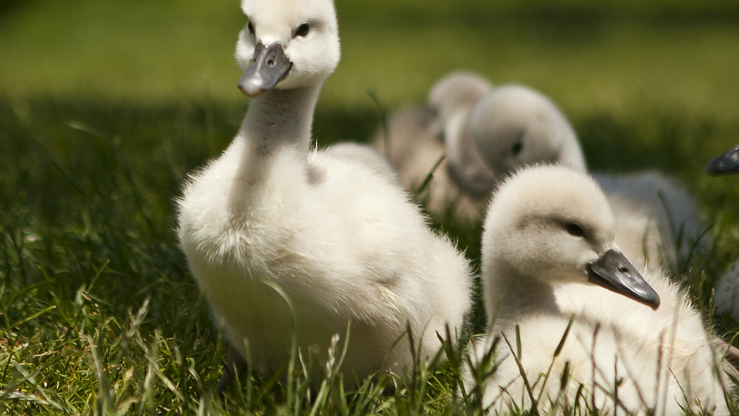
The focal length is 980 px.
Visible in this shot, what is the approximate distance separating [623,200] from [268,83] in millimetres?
1724

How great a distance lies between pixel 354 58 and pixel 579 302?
8.96 meters

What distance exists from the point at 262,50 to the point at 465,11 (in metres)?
12.1

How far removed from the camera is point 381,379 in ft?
7.90

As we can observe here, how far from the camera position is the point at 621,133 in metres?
5.58

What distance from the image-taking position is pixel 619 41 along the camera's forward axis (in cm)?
1274

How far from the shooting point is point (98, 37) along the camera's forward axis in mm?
12956

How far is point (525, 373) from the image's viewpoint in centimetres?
238

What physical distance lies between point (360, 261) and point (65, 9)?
497 inches

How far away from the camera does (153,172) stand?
4.12 meters

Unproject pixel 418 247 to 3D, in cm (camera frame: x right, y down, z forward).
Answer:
(13, 10, 254)

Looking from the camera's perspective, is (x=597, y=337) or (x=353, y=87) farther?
(x=353, y=87)

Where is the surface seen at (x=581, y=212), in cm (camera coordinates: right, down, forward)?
(54, 1, 255)

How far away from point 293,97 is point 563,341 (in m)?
0.90

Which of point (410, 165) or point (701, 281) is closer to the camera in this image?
point (701, 281)

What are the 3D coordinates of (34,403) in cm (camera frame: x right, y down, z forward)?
(-82, 48, 239)

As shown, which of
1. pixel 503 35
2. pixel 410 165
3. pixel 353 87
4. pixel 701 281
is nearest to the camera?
pixel 701 281

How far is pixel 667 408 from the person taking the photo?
2.38 m

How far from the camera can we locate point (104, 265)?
9.43ft

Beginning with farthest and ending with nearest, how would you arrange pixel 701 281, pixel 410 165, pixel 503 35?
1. pixel 503 35
2. pixel 410 165
3. pixel 701 281

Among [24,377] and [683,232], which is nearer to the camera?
[24,377]

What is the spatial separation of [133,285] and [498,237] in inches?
45.3

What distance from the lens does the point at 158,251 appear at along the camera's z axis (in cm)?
314
